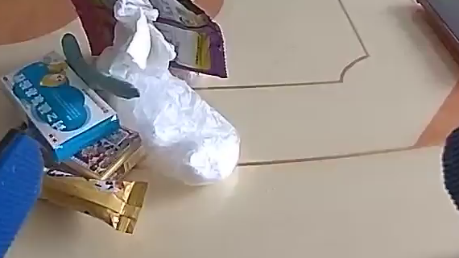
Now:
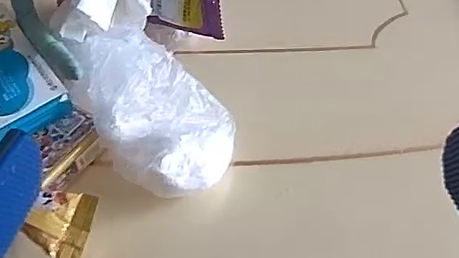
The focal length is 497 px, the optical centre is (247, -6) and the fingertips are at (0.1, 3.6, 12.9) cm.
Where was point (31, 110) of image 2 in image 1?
[89, 127]
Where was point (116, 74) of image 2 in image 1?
[153, 100]
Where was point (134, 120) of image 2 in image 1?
[169, 131]
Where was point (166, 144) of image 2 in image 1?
[193, 146]
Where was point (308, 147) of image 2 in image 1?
[295, 152]
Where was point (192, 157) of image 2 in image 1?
[211, 156]
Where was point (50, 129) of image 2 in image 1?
[102, 142]
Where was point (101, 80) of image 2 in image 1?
[142, 104]
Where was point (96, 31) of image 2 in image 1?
[135, 69]
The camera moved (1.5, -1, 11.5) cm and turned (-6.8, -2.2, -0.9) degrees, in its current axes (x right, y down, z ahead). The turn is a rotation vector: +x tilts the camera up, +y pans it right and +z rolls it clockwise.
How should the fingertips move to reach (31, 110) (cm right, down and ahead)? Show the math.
In image 1: (89, 127)
Lens distortion: too large to triangulate
Estimated depth: about 25.8 cm
Right of the camera: about -12.3 cm
Down from the camera: about 6.6 cm
From the fingertips = (right, down, depth) - fingertips = (-12.3, 6.6, 25.8) - (0.1, 3.6, 12.9) = (-12.4, 3.0, 12.9) cm
Between the fingers? no
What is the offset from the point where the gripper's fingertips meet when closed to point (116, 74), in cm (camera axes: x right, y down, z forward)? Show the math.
In image 1: (153, 100)
Lens distortion: small
With the camera's turn undone = (153, 100) rotated by (6.8, 2.2, 0.9) degrees = (173, 38)
Parallax in x = 173 - 116 = 57 px
Pixels from centre = 173 - 247 = -74 px
Depth = (focal length * move right - pixels from centre * move ahead) / parallax = (497 * 1.5 - (-74) * 11.5) / 57 = (745.5 - (-851)) / 57 = 1596.5 / 57 = 28.0 cm
Right of the camera: about -7.7 cm
Down from the camera: about 4.7 cm
From the fingertips = (right, down, depth) - fingertips = (-7.7, 4.7, 28.0) - (0.1, 3.6, 12.9) = (-7.8, 1.1, 15.1) cm
Between the fingers? no
